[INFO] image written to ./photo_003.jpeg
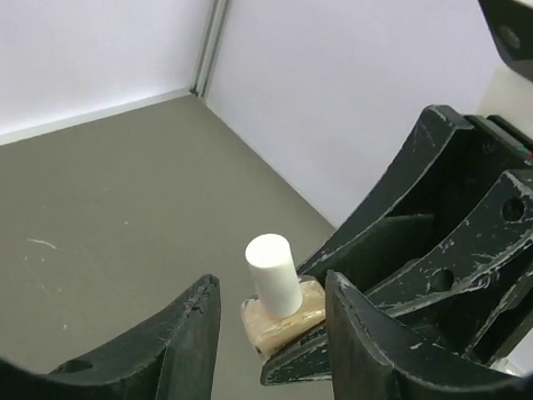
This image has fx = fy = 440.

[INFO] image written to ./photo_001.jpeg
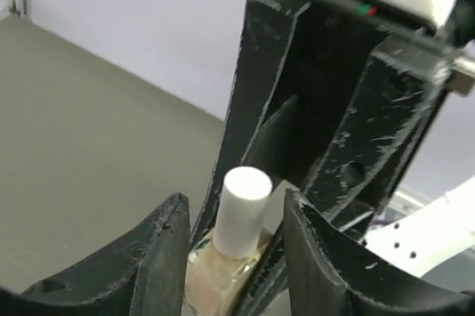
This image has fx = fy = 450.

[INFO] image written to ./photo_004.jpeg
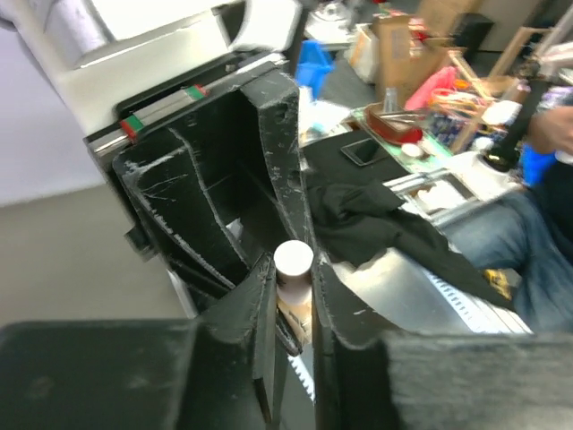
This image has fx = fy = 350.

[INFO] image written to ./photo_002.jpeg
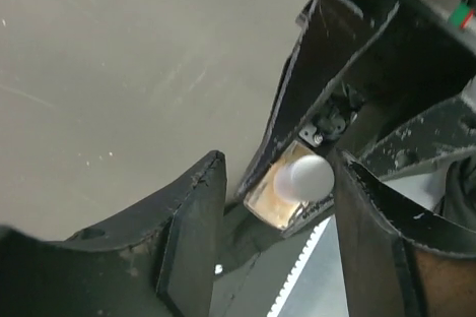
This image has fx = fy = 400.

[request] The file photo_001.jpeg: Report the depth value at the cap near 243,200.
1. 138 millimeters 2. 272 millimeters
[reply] 1. 138 millimeters
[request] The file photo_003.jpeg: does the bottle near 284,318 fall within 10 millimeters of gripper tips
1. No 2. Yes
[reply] 1. No
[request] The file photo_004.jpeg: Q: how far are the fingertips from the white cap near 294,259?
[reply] 20 millimeters.
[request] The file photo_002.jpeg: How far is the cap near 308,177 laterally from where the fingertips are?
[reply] Right by 10 millimeters.
